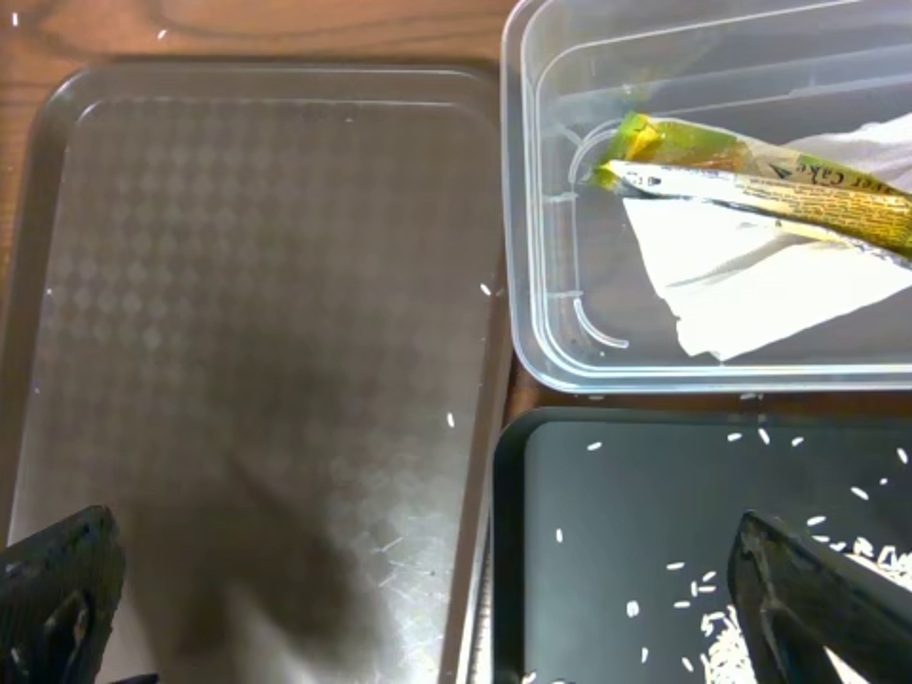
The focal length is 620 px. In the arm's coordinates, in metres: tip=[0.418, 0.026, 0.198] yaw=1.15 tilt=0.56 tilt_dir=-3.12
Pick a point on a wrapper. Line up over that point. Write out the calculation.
Wrapper: at (776, 181)
Where the gripper would land: (533, 445)
Offset right in the picture ≈ 0.100 m
Offset up in the picture ≈ 0.109 m
Picture right, in the arm's axes = (cos(yaw), sin(yaw)) = (cos(1.15), sin(1.15)) = (0.408, 0.913)
Picture up, in the arm's axes = (-sin(yaw), cos(yaw)) = (-0.913, 0.408)
Move = offset right * picture right + offset up * picture up = 0.100 * (0.408, 0.913) + 0.109 * (-0.913, 0.408) = (-0.059, 0.136) m
New position = tip + move = (0.418, 0.026) + (-0.059, 0.136) = (0.359, 0.162) m
Distance to move = sqrt((-0.059)^2 + 0.136^2) = 0.148 m
Lined up before the move (within 0.02 m)? 0.148 >= 0.02, so no
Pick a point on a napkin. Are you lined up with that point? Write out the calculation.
Napkin: at (728, 285)
Where the gripper would land: (533, 445)
Offset right in the picture ≈ 0.083 m
Offset up in the picture ≈ 0.070 m
Picture right, in the arm's axes = (cos(yaw), sin(yaw)) = (cos(1.15), sin(1.15)) = (0.408, 0.913)
Picture up, in the arm's axes = (-sin(yaw), cos(yaw)) = (-0.913, 0.408)
Move = offset right * picture right + offset up * picture up = 0.083 * (0.408, 0.913) + 0.070 * (-0.913, 0.408) = (-0.030, 0.104) m
New position = tip + move = (0.418, 0.026) + (-0.030, 0.104) = (0.388, 0.130) m
Distance to move = sqrt((-0.030)^2 + 0.104^2) = 0.108 m
Lined up (within 0.02 m)? 0.108 >= 0.02, so no
